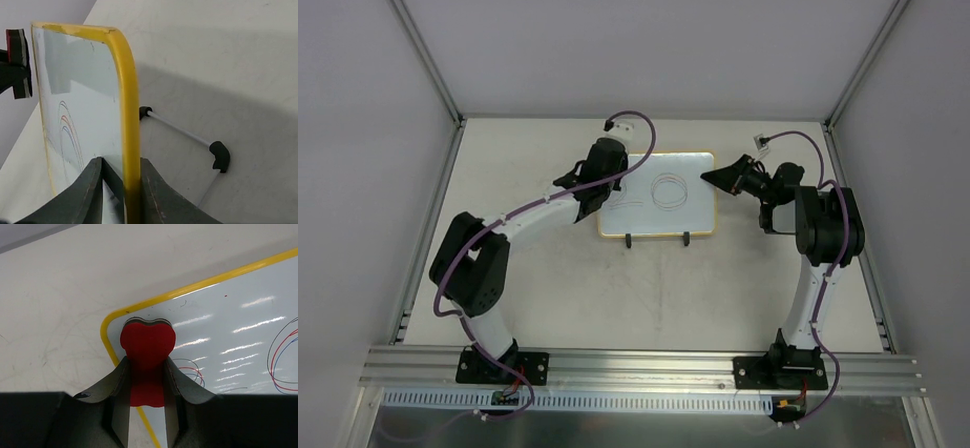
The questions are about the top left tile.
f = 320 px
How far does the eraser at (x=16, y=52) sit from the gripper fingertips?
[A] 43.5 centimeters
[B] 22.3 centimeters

B

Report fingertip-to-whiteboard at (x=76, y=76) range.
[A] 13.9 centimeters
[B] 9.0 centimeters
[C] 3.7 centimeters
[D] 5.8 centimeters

D

